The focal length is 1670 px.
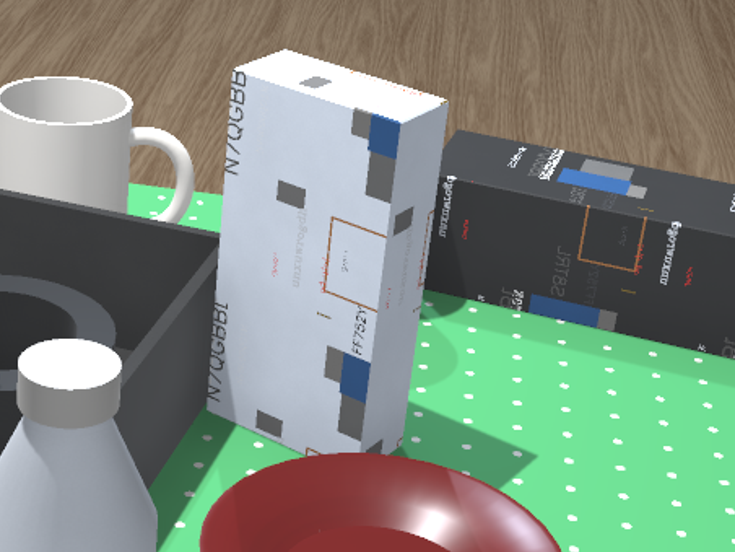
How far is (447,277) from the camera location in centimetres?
94.4

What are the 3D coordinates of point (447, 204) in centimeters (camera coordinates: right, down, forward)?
(4.4, -3.9, 92.7)

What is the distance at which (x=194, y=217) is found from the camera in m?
1.01

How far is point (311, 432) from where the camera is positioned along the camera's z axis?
773 millimetres

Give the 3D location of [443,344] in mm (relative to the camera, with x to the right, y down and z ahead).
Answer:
(40, 36, 895)

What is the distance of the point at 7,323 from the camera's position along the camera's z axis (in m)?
0.79

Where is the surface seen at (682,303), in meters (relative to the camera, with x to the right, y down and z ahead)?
(0.169, 0.015, 0.911)

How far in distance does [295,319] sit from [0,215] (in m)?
0.18

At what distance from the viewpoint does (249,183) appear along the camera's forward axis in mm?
746

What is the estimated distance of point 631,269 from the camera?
0.91 meters

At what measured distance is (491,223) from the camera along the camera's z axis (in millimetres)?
924

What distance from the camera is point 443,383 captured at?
0.86m

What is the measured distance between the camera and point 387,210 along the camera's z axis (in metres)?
0.71

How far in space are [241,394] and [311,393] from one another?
0.04 metres
